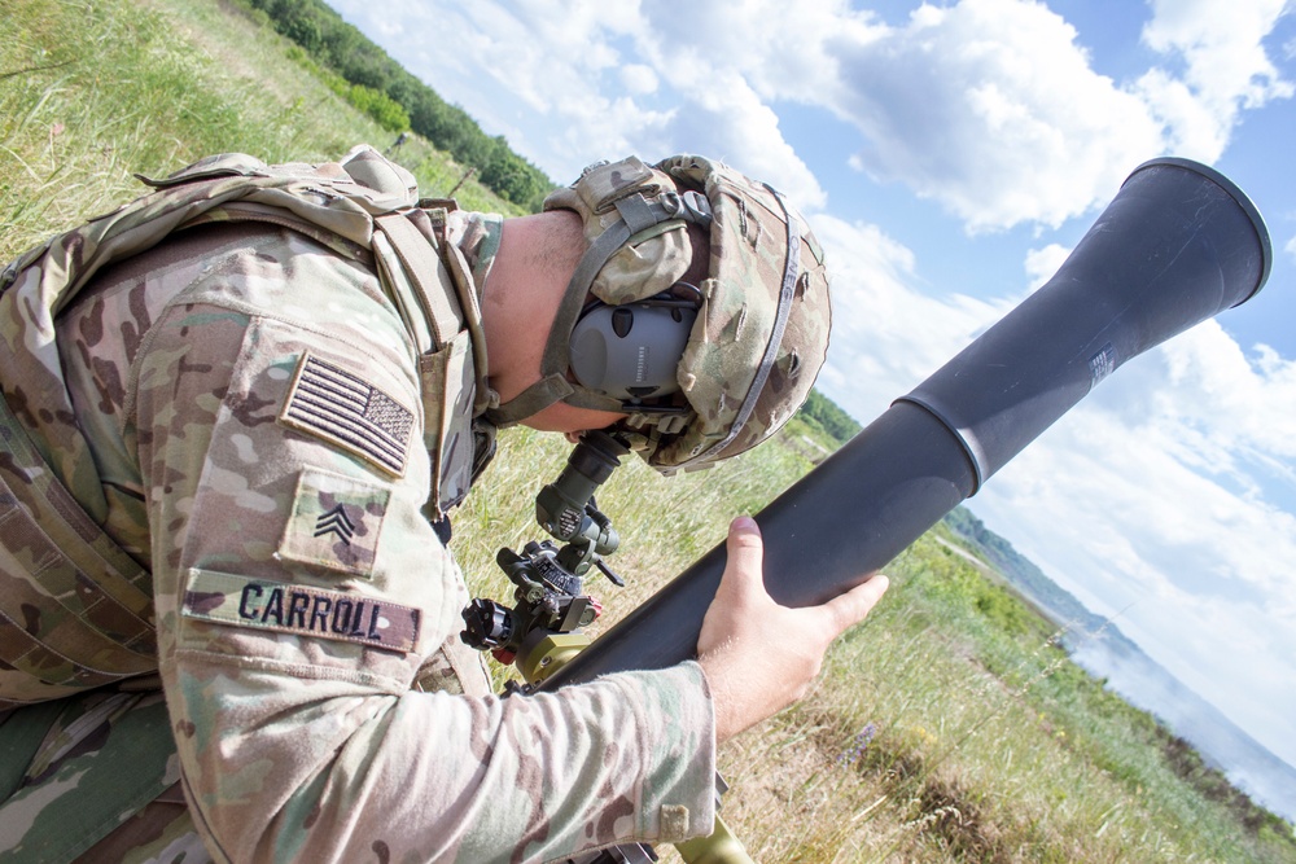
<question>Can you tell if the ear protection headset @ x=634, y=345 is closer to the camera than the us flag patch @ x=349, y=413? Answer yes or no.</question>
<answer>no</answer>
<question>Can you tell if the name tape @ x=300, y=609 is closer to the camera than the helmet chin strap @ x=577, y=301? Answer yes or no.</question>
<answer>yes</answer>
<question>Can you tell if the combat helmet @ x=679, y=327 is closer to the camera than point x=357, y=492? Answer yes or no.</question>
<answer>no</answer>
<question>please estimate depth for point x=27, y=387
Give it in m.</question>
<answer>approximately 0.630 meters</answer>
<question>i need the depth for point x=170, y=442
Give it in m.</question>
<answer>approximately 0.567 meters</answer>
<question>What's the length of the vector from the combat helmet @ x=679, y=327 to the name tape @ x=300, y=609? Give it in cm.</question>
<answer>approximately 38.1 centimeters</answer>
